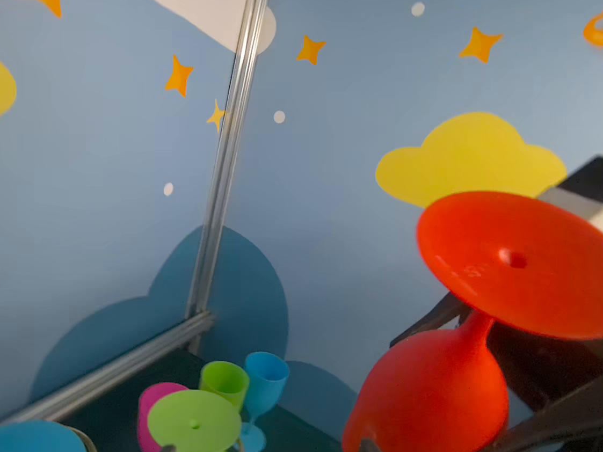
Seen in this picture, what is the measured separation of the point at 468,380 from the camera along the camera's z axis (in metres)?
0.179

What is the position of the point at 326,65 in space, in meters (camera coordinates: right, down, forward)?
(0.045, -0.292, 0.749)

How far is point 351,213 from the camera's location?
30.15 inches

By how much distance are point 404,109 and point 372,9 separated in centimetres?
18.1

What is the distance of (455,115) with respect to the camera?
26.99 inches

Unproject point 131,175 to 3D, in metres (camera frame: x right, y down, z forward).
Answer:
(-0.295, -0.077, 0.600)

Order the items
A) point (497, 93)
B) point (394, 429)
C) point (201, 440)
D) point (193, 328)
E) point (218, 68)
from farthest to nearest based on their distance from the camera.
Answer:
point (193, 328) > point (218, 68) > point (497, 93) > point (201, 440) > point (394, 429)

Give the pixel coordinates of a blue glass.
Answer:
[264, 385]

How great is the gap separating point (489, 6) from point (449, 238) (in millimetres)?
656

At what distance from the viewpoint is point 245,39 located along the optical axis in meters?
0.771

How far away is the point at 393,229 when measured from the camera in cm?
74.2

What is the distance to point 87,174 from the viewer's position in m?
0.519

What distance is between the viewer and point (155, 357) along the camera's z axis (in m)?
0.730

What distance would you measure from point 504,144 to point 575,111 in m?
0.100

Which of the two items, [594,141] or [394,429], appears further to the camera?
[594,141]

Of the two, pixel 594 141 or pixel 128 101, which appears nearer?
pixel 128 101

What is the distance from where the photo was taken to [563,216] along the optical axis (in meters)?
0.158

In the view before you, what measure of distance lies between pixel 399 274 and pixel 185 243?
47.1 centimetres
